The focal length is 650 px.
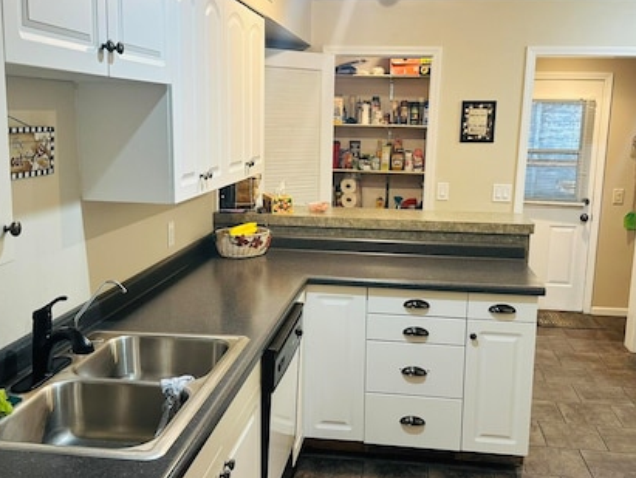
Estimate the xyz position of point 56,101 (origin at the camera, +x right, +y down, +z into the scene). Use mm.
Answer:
(-767, -404, 1929)

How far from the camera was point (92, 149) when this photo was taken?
2082mm

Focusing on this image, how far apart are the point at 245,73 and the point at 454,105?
2.11 meters

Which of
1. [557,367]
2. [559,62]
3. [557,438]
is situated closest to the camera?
[557,438]

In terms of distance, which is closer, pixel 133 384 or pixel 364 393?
pixel 133 384

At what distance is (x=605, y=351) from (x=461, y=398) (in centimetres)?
225

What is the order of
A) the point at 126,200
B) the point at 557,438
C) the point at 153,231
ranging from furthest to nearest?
the point at 557,438 → the point at 153,231 → the point at 126,200

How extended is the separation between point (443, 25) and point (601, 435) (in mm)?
2793

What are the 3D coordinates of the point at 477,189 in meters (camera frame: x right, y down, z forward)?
(1.14, -0.35, 4.66)

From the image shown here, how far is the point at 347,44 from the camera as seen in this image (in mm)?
4582

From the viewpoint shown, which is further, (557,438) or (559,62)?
(559,62)

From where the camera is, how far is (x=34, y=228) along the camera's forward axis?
6.11 ft

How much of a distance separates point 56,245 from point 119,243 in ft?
1.36

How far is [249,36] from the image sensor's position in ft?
9.72

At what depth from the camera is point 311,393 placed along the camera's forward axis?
306 cm

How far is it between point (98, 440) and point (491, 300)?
1.74 meters

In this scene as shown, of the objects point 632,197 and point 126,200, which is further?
point 632,197

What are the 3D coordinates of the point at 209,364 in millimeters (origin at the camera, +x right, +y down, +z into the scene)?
(-346, 400, 2095)

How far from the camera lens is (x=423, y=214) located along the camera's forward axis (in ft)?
12.1

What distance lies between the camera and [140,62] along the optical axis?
5.89 ft

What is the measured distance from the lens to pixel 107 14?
5.25ft

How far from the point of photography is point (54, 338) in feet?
5.82

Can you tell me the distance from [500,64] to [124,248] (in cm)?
311
